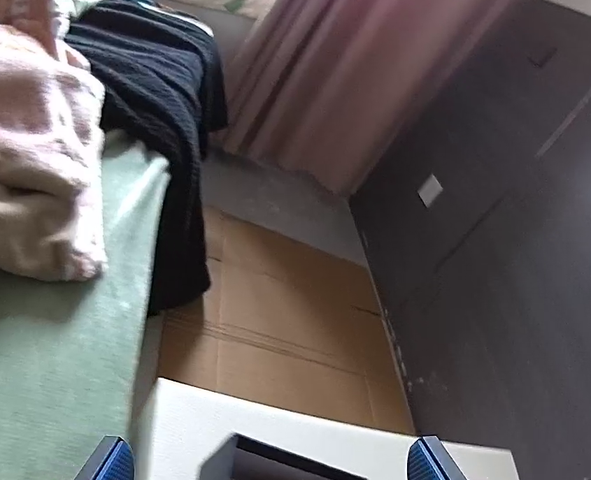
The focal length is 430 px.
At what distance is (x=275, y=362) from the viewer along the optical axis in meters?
0.981

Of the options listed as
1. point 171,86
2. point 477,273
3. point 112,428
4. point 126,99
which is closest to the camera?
point 112,428

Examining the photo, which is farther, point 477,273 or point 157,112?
point 477,273

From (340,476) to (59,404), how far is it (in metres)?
0.195

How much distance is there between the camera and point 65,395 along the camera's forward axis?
248 millimetres

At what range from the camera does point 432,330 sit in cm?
114.2

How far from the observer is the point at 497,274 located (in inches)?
39.72

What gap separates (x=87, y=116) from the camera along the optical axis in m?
0.407

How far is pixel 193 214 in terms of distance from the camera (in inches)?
29.70

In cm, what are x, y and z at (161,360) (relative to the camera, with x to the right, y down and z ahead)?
(-27.2, 24.1, 82.0)

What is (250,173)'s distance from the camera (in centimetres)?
160.8

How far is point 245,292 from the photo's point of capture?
3.656 feet

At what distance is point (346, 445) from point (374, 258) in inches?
48.19

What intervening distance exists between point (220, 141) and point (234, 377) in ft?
3.093

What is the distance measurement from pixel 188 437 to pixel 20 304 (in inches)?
6.45

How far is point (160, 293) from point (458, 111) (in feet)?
3.785

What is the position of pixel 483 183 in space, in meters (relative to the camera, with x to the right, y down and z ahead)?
(0.546, -0.184, 1.175)

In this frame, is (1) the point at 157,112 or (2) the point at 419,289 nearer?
(1) the point at 157,112

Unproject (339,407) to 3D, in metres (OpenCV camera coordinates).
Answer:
(0.109, 0.397, 0.971)

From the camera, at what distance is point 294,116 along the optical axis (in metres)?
1.543

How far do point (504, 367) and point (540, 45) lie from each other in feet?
3.252

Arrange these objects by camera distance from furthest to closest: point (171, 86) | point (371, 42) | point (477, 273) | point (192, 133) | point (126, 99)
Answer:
point (371, 42), point (477, 273), point (171, 86), point (192, 133), point (126, 99)

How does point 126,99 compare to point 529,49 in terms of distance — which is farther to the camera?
point 529,49
